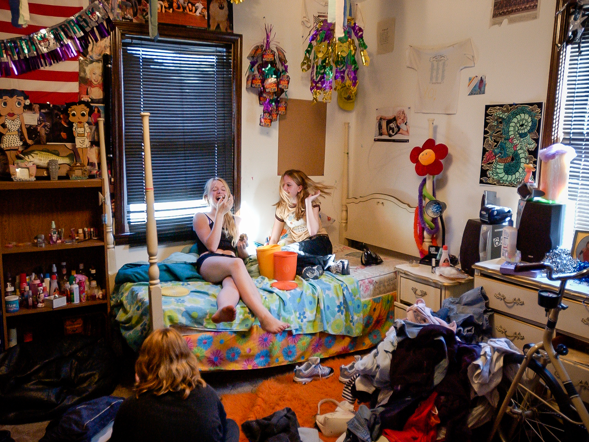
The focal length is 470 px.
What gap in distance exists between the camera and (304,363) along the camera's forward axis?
10.1 ft

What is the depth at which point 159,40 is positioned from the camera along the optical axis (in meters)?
3.41

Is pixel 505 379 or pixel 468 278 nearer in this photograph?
pixel 505 379

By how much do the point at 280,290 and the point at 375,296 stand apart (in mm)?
761

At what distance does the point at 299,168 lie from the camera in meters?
4.17

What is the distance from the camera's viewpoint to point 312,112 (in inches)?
164

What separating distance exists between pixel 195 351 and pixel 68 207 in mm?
1369

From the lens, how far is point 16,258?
3.04 metres

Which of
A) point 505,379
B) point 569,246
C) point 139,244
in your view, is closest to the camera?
point 505,379

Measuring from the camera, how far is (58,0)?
2.96 metres

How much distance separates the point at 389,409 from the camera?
2.27 m

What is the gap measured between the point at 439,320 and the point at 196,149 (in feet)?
7.33

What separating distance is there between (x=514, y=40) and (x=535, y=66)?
23cm

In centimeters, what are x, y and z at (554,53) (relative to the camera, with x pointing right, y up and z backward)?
(150, 97, -273)

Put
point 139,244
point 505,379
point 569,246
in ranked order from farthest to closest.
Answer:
point 139,244
point 569,246
point 505,379

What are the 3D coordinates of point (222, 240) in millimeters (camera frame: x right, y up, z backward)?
(-533, -142, -3480)

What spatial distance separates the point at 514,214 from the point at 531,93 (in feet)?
2.47

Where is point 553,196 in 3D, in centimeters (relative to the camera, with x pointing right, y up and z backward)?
(146, 14, -266)

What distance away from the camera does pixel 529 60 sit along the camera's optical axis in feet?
9.43

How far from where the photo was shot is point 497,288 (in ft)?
8.51

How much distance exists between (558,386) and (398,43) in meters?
2.84

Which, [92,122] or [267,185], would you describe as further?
[267,185]

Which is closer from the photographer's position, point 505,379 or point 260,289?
point 505,379
